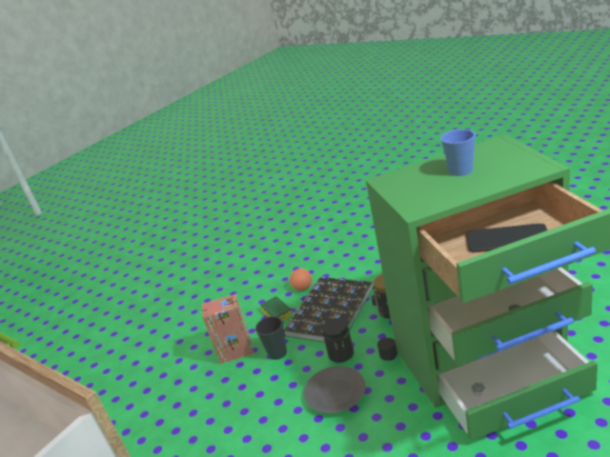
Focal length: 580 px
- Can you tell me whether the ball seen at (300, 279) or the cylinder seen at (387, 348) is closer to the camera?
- the cylinder
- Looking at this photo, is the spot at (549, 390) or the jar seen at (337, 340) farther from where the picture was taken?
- the jar seen at (337, 340)
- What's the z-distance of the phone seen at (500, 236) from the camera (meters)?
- 1.09 m
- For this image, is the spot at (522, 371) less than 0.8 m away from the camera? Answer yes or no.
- no
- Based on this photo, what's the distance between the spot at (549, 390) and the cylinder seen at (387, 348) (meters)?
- 0.38 m
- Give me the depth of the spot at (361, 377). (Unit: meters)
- 1.38 m
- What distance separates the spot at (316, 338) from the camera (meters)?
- 1.54 m
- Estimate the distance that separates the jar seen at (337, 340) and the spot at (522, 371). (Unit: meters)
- 0.42 m
